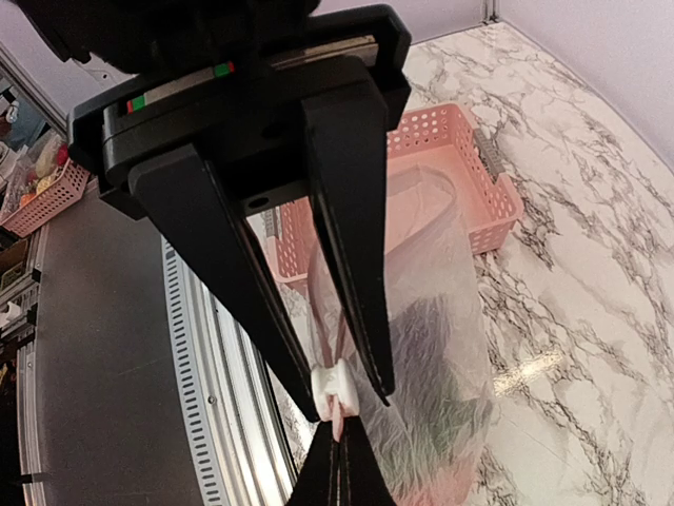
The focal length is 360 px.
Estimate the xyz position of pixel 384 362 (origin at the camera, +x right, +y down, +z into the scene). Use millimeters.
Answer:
(15, 30, 95)

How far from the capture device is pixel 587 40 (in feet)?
1.604

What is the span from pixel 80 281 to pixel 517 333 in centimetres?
75.0

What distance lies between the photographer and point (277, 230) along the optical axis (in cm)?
44.2

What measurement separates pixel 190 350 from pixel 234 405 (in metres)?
0.107

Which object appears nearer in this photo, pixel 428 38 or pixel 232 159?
pixel 232 159

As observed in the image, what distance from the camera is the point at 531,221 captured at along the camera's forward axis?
0.440 metres

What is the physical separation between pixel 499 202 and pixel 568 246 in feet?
0.395

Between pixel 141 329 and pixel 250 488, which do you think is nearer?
pixel 250 488

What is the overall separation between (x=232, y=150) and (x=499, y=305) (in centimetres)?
40.1

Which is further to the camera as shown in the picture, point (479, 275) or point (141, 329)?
point (141, 329)

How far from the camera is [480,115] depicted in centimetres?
54.7

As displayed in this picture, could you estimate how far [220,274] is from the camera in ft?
0.269

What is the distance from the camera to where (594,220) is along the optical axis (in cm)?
41.4

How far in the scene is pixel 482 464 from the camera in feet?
1.067

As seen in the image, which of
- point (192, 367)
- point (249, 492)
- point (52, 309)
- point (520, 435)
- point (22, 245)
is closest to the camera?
point (520, 435)

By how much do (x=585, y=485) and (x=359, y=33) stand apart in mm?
465

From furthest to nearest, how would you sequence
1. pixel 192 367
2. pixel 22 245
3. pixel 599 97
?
pixel 22 245 → pixel 599 97 → pixel 192 367

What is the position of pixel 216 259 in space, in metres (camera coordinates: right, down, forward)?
(-0.026, 0.002, 0.081)

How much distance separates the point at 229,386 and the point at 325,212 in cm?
42.0

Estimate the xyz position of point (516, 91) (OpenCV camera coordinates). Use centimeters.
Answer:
(34.1, -28.8, 55.5)

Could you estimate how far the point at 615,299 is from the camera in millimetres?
360

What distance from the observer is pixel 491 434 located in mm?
338
